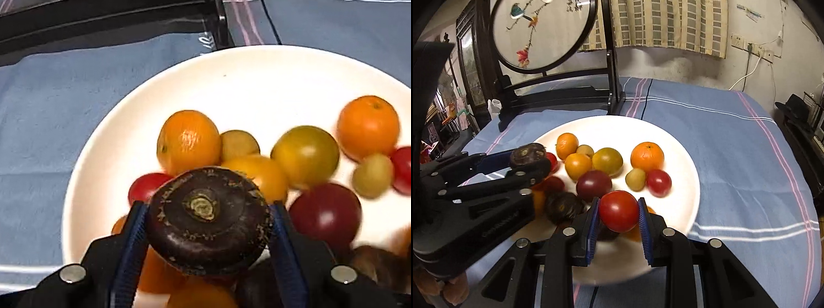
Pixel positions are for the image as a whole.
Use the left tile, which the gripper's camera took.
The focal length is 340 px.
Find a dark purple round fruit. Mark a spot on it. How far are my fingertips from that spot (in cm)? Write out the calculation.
Where the fingertips would meet: pixel (206, 214), depth ≈ 13.1 cm
Dark purple round fruit: pixel (210, 227), depth ≈ 10.5 cm
Forward = object depth - fingertip depth = 10.5 - 13.1 = -2.6 cm
Right of the fingertips ≈ 0.1 cm
Down from the fingertips ≈ -0.3 cm
Straight-line distance = √(forward² + right² + down²) = √((-2.6)² + 0.1² + (-0.3)²) = 2.6 cm
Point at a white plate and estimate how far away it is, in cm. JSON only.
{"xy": [267, 78], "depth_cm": 25.5}
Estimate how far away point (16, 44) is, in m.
0.302
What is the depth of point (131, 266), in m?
0.092
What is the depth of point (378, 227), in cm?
18.4
